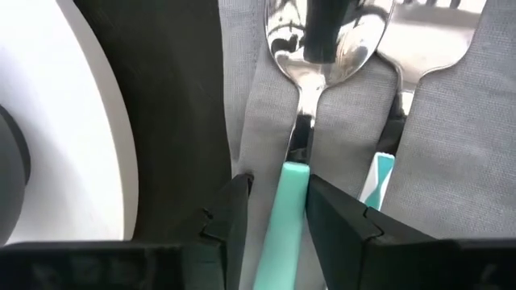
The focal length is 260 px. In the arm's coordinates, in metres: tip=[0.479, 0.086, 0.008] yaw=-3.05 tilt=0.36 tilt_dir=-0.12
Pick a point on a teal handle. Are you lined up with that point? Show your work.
Teal handle: pixel (282, 244)
Spot straight below the gripper: (282, 190)
Gap right in the image ~ 0.003 m
Gap up in the image ~ -0.017 m
Image right, in the arm's axes = (cos(yaw), sin(yaw)) = (cos(-3.05), sin(-3.05)) = (-0.996, -0.091)
Image up, in the arm's axes = (-sin(yaw), cos(yaw)) = (0.091, -0.996)
Move = gap right * image right + gap up * image up = 0.003 * (-0.996, -0.091) + (-0.017) * (0.091, -0.996) = (-0.005, 0.017) m
Goal = tip + move = (0.479, 0.086) + (-0.005, 0.017) = (0.474, 0.103) m
Length of the move = sqrt((-0.005)**2 + 0.017**2) = 0.018 m
Lined up (within 0.02 m)? 0.018 < 0.02, so yes
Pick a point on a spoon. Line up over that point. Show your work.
Spoon: pixel (325, 32)
Spot straight below the gripper: (282, 190)
Gap right in the image ~ 0.013 m
Gap up in the image ~ 0.060 m
Image right, in the arm's axes = (cos(yaw), sin(yaw)) = (cos(-3.05), sin(-3.05)) = (-0.996, -0.091)
Image up, in the arm's axes = (-sin(yaw), cos(yaw)) = (0.091, -0.996)
Move = gap right * image right + gap up * image up = 0.013 * (-0.996, -0.091) + 0.060 * (0.091, -0.996) = (-0.007, -0.061) m
Goal = tip + move = (0.479, 0.086) + (-0.007, -0.061) = (0.472, 0.025) m
Length of the move = sqrt((-0.007)**2 + (-0.061)**2) = 0.061 m
Already lined up (within 0.02 m)? 0.061 >= 0.02, so no
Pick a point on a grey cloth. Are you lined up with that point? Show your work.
Grey cloth: pixel (450, 197)
Spot straight below the gripper: (282, 190)
Gap right in the image ~ 0.062 m
Gap up in the image ~ 0.003 m
Image right, in the arm's axes = (cos(yaw), sin(yaw)) = (cos(-3.05), sin(-3.05)) = (-0.996, -0.091)
Image up, in the arm's axes = (-sin(yaw), cos(yaw)) = (0.091, -0.996)
Move = gap right * image right + gap up * image up = 0.062 * (-0.996, -0.091) + 0.003 * (0.091, -0.996) = (-0.061, -0.009) m
Goal = tip + move = (0.479, 0.086) + (-0.061, -0.009) = (0.418, 0.077) m
Length of the move = sqrt((-0.061)**2 + (-0.009)**2) = 0.062 m
Lined up (within 0.02 m)? 0.062 >= 0.02, so no
